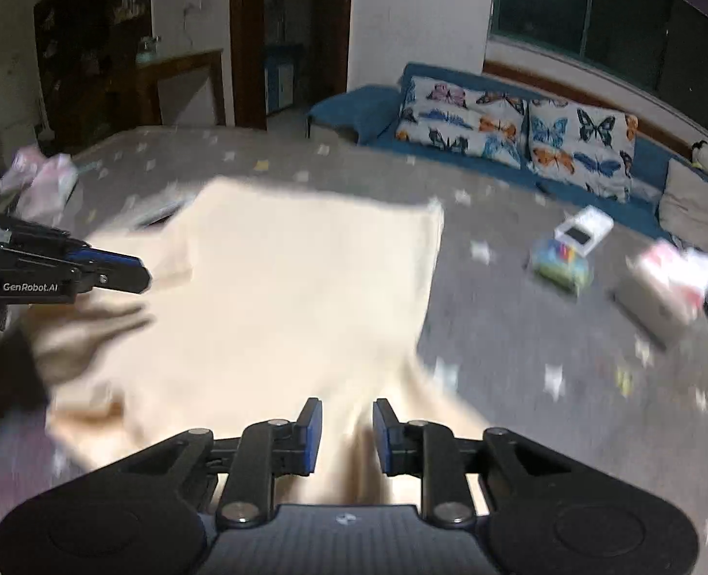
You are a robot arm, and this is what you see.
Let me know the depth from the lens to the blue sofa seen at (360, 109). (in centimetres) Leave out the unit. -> 134
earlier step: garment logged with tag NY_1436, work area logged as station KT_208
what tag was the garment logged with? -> NY_1436
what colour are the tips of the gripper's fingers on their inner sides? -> blue
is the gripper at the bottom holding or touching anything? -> its jaws are open over the cream fabric, and it doesn't look like they're gripping anything.
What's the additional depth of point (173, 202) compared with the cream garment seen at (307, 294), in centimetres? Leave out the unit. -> 12
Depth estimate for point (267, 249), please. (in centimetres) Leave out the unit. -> 33
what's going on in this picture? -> a cream garment is spread out on a grey star-patterned surface in front of robot grippers, with a sofa and some small items in the background.
